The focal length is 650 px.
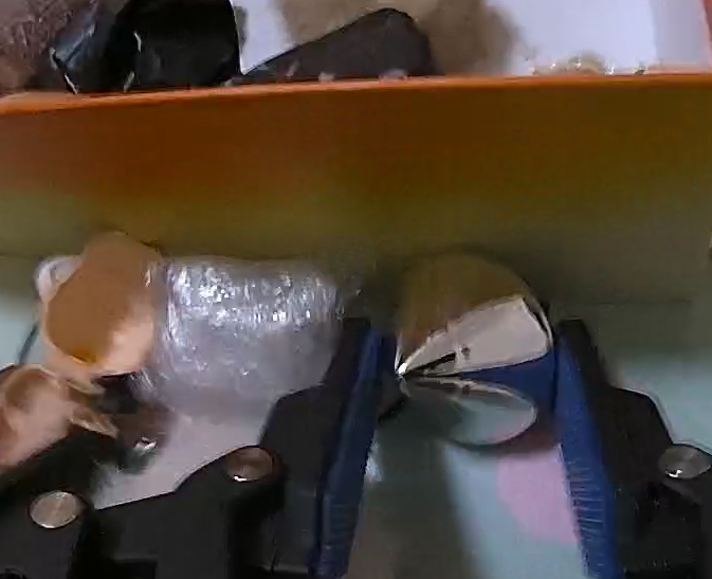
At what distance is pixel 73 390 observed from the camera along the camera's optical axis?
129 mm

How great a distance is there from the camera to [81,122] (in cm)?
10.4

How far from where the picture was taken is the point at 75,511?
0.249ft

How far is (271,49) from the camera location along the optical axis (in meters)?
0.201

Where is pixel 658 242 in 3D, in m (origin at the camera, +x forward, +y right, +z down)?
(0.107, 0.054, -0.007)

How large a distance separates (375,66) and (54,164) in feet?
0.228

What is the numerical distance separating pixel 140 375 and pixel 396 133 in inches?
2.87

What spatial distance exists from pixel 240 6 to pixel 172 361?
146 mm

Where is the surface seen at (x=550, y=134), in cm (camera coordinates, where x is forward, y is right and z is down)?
(8.6, 2.7, -2.1)

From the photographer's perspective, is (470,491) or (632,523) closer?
(632,523)

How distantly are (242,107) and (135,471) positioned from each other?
3.29 inches

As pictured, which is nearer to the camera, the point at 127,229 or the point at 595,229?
the point at 595,229

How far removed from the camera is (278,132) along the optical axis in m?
0.096

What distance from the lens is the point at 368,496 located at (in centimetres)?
12.6

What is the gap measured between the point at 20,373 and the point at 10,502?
35mm

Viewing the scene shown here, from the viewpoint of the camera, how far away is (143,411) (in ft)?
0.438

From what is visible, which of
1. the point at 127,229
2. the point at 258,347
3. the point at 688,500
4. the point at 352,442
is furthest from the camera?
the point at 127,229

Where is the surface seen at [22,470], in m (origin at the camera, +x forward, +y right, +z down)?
(0.110, -0.064, 0.036)

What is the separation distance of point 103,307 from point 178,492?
0.070 metres

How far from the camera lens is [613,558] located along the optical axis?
0.228 feet

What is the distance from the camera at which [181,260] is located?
0.131 metres

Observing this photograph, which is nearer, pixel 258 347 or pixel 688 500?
pixel 688 500

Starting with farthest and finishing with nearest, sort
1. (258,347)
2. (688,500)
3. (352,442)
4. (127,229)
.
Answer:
(127,229), (258,347), (352,442), (688,500)
